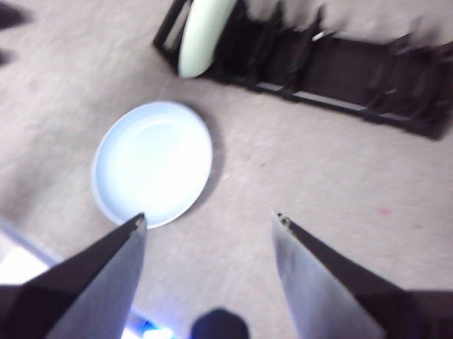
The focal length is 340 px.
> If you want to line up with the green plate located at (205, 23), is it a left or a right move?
left
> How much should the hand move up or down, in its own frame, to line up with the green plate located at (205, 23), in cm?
up: 7.1 cm
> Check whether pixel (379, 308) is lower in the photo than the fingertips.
yes
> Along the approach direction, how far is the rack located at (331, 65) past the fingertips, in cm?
38.2 cm
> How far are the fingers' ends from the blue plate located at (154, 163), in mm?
416 mm
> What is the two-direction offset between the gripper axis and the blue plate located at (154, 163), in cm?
left: 9.5 cm, then down: 13.4 cm
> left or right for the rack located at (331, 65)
right
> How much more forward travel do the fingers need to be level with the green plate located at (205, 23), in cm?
31.4 cm
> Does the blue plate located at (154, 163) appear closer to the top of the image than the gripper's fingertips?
yes
